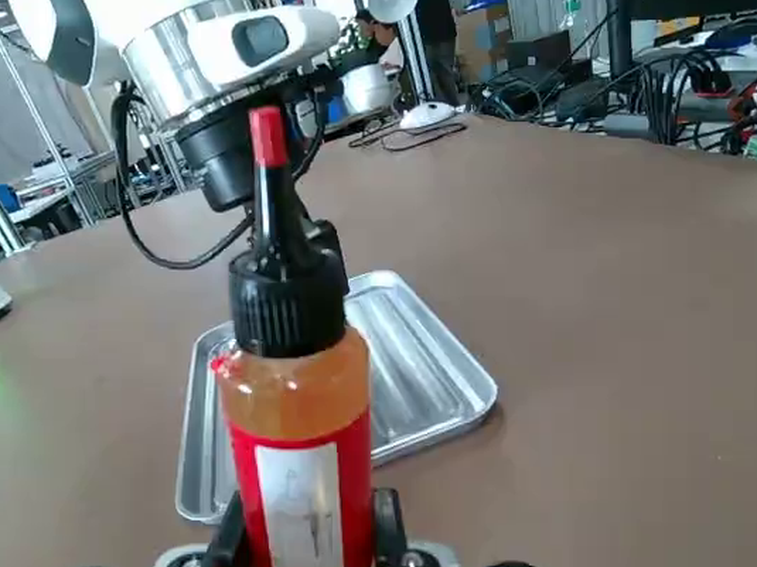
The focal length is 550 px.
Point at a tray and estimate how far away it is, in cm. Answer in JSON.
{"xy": [430, 390], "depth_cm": 35.0}
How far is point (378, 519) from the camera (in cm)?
13.0
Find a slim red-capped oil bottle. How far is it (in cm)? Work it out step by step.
Position in the image: (296, 373)
Edge pixels: (220, 382), (368, 378)
Apparent size = sqrt((368 - 220)^2 + (382 - 378)^2) = 148 px
Real size ≈ 3.0 cm
Depth = focal length * real size / apparent size = 550 * 3.0 / 148 = 11.1 cm
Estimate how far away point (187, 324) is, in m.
0.589
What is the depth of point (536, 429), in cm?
30.1
